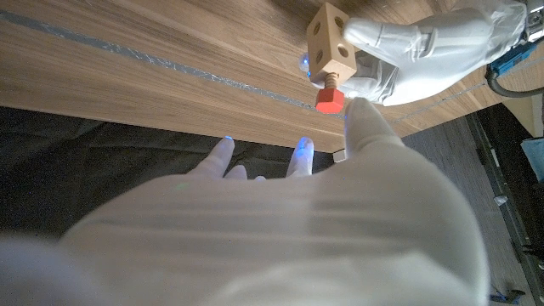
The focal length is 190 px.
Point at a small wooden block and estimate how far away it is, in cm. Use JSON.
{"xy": [331, 52], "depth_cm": 15.5}
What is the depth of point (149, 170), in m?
0.49
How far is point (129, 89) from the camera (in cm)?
36.7
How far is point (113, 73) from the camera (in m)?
0.33
